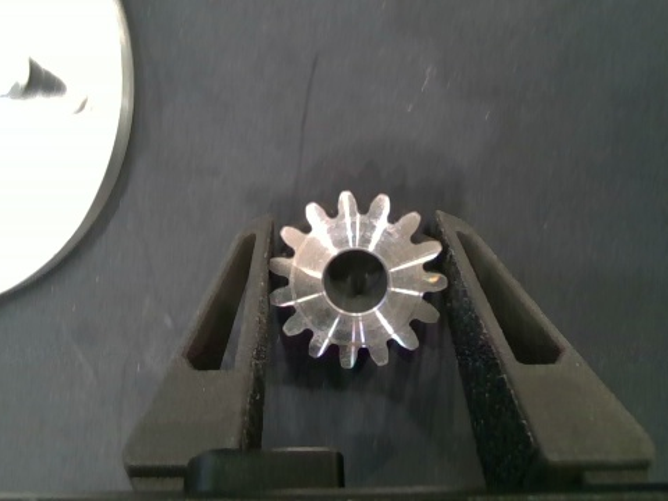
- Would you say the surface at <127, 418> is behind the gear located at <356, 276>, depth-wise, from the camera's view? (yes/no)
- yes
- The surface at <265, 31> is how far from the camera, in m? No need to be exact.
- approximately 0.12 metres
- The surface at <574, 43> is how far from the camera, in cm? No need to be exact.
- approximately 12 centimetres
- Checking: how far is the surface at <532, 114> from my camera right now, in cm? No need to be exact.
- approximately 12 centimetres
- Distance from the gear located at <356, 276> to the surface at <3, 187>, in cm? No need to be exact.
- approximately 11 centimetres
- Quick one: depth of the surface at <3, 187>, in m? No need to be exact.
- approximately 0.13 metres
